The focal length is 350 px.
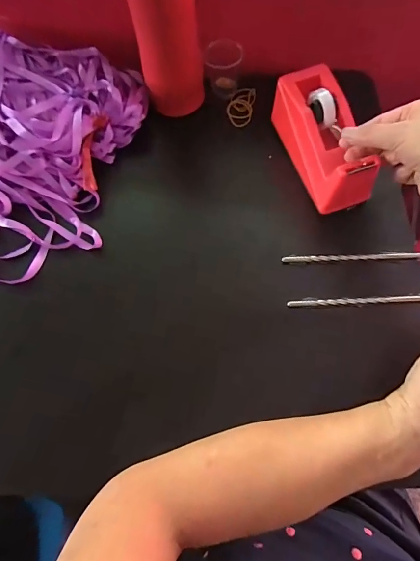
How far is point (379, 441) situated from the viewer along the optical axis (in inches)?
10.71

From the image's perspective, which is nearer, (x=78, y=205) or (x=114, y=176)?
(x=78, y=205)

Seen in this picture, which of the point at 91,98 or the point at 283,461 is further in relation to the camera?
the point at 91,98

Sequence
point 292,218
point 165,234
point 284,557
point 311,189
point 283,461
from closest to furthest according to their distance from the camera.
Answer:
1. point 283,461
2. point 284,557
3. point 311,189
4. point 292,218
5. point 165,234

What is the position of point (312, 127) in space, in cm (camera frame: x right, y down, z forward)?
(10.9, -16.2, 37.1)

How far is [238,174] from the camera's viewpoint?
0.590 metres

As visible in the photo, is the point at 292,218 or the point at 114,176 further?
the point at 114,176

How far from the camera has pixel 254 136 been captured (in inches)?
21.44

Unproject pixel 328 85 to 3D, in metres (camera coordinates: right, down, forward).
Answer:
(0.129, -0.212, 0.382)

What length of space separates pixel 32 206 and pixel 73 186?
5.1 cm

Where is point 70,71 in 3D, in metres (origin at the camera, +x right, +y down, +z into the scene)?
(-0.174, -0.260, 0.438)

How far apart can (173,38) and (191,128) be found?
161 mm

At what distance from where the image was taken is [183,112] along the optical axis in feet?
1.460

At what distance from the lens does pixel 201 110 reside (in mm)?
511

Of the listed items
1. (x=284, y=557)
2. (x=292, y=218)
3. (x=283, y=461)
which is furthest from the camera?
(x=292, y=218)

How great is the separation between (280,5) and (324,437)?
52.9cm

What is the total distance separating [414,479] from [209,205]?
1.543 feet

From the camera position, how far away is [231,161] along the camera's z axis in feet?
1.883

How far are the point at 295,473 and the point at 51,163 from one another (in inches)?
16.09

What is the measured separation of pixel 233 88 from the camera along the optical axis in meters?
0.472

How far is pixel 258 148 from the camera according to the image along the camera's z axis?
0.556 m

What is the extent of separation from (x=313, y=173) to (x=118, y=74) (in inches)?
11.39

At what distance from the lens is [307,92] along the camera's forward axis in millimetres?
382
